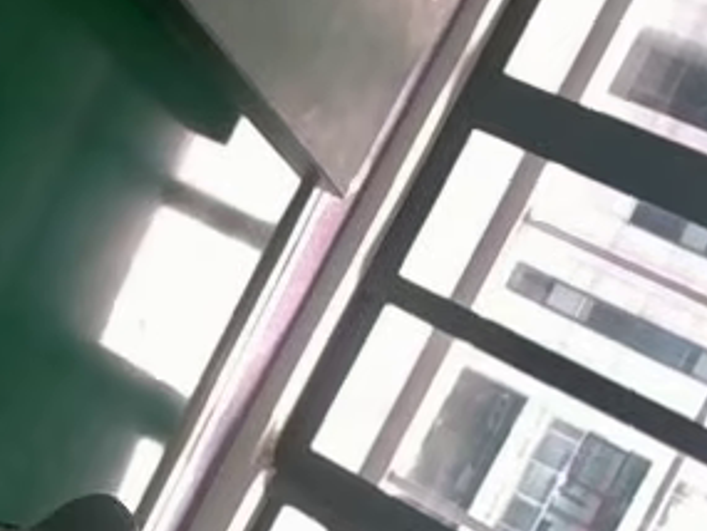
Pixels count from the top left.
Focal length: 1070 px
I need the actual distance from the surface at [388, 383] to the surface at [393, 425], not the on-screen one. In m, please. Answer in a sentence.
The straight-line distance between the surface at [388, 383] and the surface at [393, 425] is 0.10 m.

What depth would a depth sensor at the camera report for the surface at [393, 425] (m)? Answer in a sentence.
The camera sees the surface at [393, 425] at a depth of 2.48 m.

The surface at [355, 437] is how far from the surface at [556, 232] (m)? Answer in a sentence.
The segment joining the surface at [556, 232] and the surface at [355, 437] has a length of 0.66 m.

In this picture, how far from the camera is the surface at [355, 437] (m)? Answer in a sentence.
The scene depth at the surface at [355, 437] is 2.49 m.

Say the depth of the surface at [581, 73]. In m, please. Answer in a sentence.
The surface at [581, 73] is at a depth of 2.53 m.

